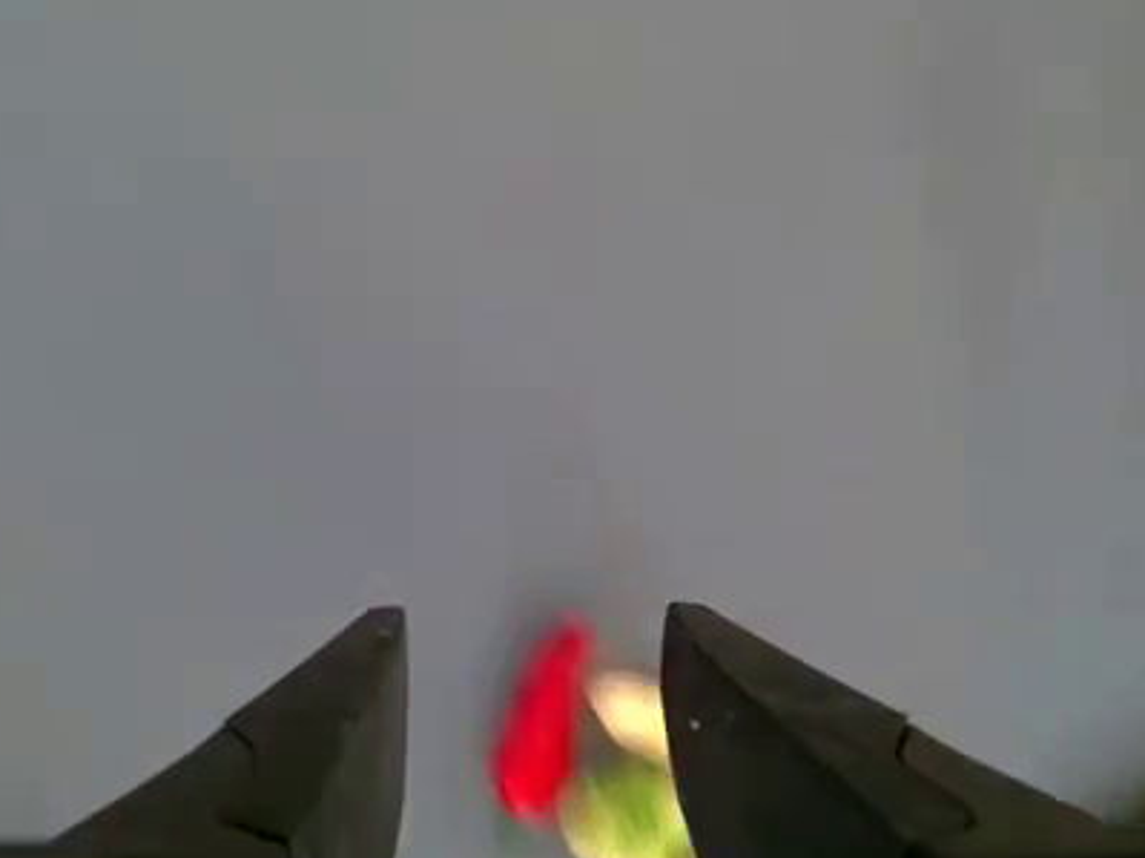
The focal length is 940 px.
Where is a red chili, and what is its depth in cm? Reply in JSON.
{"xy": [532, 767], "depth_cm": 20.7}
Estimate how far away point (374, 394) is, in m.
0.194
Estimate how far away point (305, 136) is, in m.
0.182
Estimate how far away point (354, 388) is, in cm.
19.3
